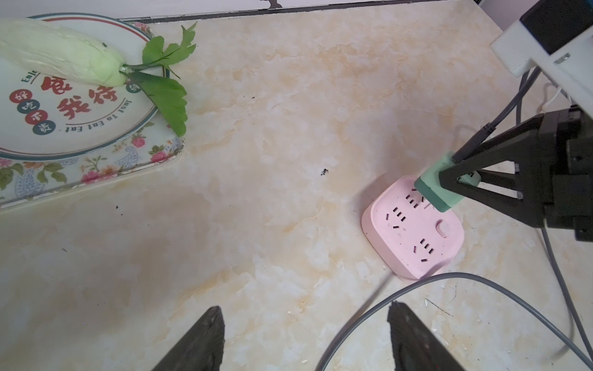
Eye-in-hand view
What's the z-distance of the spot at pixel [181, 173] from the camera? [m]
0.276
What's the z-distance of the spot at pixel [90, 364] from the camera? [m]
0.201
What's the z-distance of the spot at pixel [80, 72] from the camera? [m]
0.263
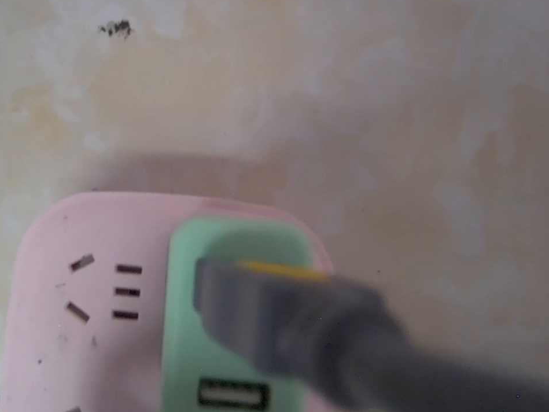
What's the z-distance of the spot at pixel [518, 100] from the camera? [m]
0.170
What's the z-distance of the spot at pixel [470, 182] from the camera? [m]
0.164
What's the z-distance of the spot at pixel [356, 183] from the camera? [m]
0.154
